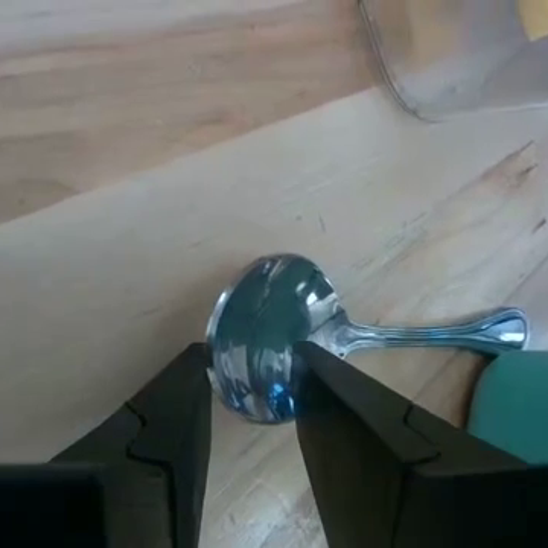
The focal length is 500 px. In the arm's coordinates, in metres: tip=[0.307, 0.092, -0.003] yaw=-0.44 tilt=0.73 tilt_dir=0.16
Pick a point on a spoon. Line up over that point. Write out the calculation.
Spoon: pixel (274, 343)
Going straight down, the gripper lands at: (247, 362)
Gap right in the picture ≈ 0.007 m
Gap up in the picture ≈ 0.003 m
Picture right, in the arm's axes = (cos(yaw), sin(yaw)) = (cos(-0.44), sin(-0.44)) = (0.905, -0.426)
Picture up, in the arm's axes = (-sin(yaw), cos(yaw)) = (0.426, 0.905)
Move = gap right * picture right + gap up * picture up = 0.007 * (0.905, -0.426) + 0.003 * (0.426, 0.905) = (0.008, 0.000) m
New position = tip + move = (0.307, 0.092) + (0.008, 0.000) = (0.315, 0.092) m
Distance to move = sqrt(0.008^2 + 0.000^2) = 0.008 m
Lined up to begin with (within 0.02 m)? 0.008 < 0.02, so yes
